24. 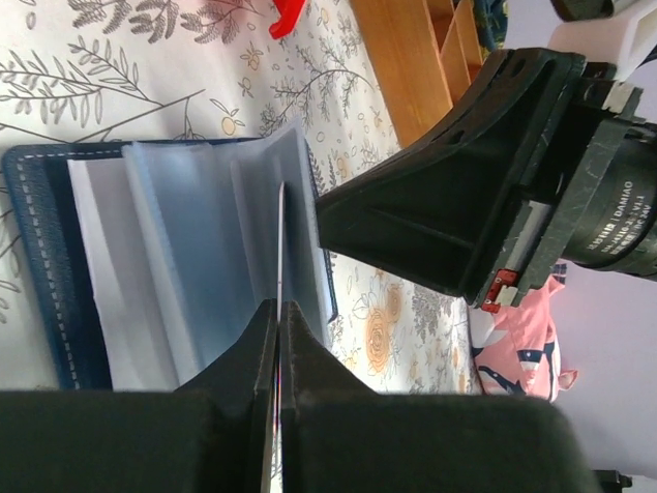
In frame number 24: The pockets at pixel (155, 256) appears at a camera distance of 14.3 centimeters.
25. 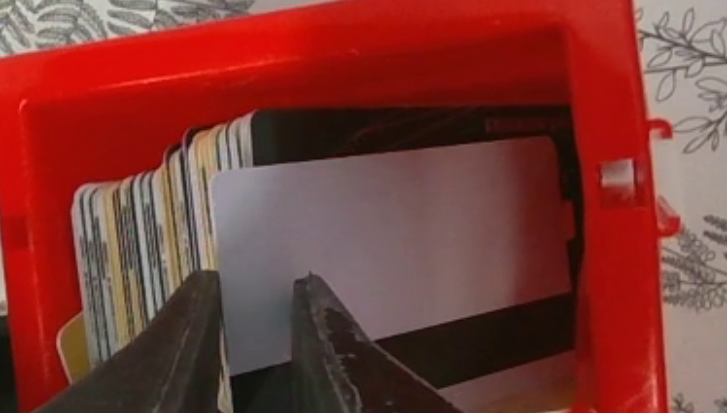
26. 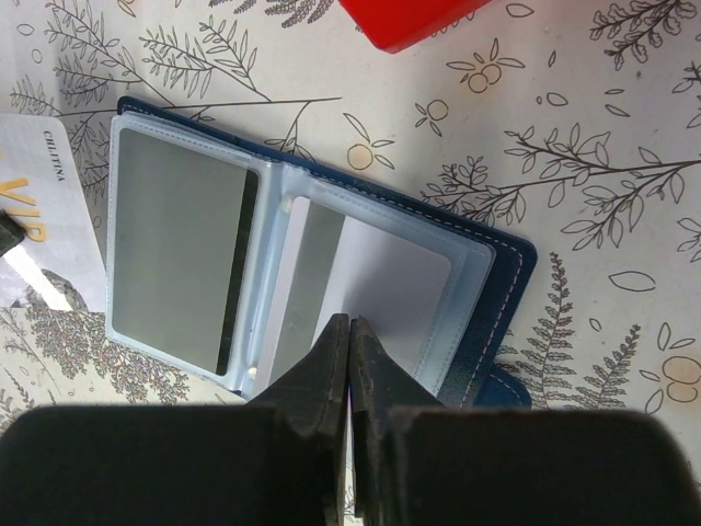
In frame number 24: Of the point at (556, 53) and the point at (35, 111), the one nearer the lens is the point at (35, 111).
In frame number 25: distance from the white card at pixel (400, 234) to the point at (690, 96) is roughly 8.5 centimeters
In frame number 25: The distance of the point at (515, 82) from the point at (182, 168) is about 6.4 centimeters.
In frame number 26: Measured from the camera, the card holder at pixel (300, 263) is 16.4 centimeters away.
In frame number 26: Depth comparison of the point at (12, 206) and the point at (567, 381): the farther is the point at (12, 206).
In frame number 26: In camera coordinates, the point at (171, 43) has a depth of 16.8 centimeters.
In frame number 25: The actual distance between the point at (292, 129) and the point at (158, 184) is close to 2.8 centimeters.
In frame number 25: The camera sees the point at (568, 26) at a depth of 14.4 centimeters.
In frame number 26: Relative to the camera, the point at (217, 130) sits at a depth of 16.3 centimeters.
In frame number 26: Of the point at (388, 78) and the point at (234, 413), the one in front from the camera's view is the point at (234, 413).
